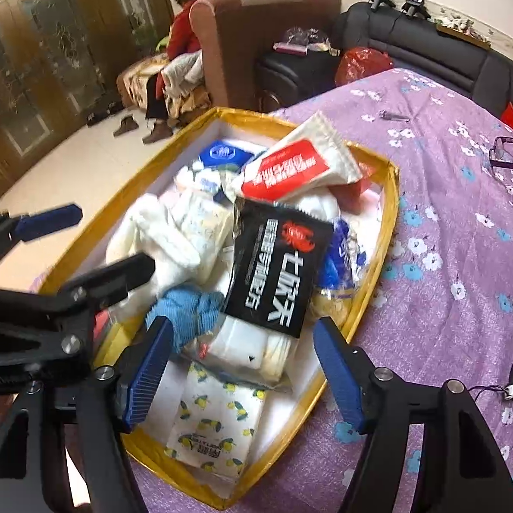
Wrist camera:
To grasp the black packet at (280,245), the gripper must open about 5.2 cm.
